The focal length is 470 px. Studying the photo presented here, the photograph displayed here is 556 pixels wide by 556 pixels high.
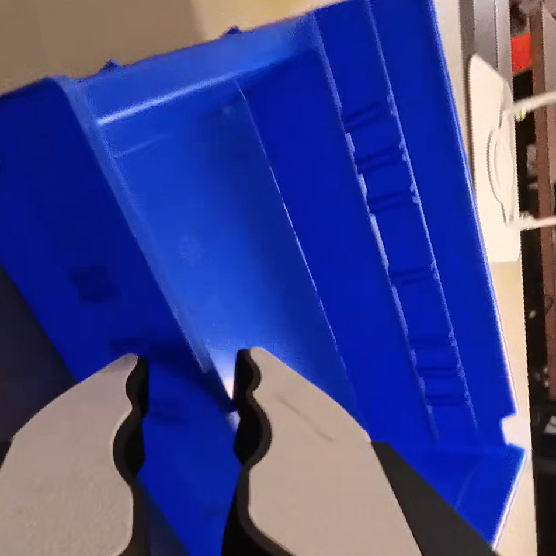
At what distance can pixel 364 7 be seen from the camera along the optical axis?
27.6 centimetres

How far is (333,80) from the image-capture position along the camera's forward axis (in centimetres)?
29.2

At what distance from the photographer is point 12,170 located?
0.133 m

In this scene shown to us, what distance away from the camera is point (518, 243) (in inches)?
28.88

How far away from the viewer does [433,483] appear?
30.8 centimetres

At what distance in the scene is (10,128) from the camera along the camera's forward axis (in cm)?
12.5

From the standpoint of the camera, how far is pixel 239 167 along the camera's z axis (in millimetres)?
291
